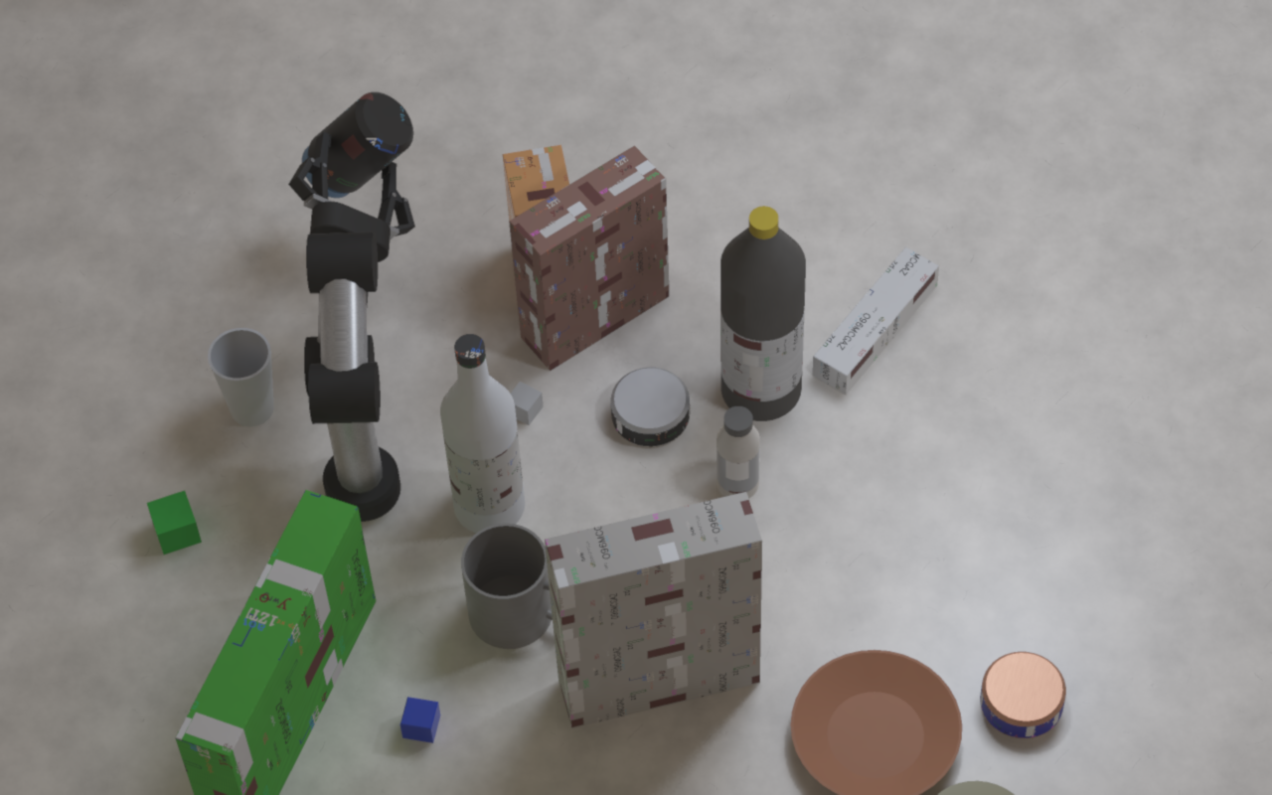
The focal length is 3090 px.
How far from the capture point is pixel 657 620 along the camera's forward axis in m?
3.002

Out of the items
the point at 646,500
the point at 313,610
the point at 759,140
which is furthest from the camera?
the point at 759,140

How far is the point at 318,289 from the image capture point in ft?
10.306

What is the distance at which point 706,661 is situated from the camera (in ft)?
10.162

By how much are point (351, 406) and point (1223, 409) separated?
0.945 m

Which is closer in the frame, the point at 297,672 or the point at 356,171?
the point at 297,672

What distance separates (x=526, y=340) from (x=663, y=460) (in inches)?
8.41

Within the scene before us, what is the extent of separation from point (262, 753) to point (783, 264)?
714 millimetres

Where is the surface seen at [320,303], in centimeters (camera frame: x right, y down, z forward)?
(-32.1, -9.5, 314.4)

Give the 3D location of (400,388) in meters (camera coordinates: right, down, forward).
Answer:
(-0.257, -0.010, 3.376)

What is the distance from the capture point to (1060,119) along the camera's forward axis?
355.3cm

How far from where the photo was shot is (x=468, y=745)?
313.7cm

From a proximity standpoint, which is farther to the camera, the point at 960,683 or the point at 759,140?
the point at 759,140

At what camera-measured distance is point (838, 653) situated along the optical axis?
10.446 ft

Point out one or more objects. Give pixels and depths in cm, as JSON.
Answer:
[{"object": "box", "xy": [875, 321], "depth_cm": 336.1}]

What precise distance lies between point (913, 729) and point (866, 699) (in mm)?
59

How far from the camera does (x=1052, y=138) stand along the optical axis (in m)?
3.539

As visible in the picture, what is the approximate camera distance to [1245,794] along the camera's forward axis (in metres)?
3.086
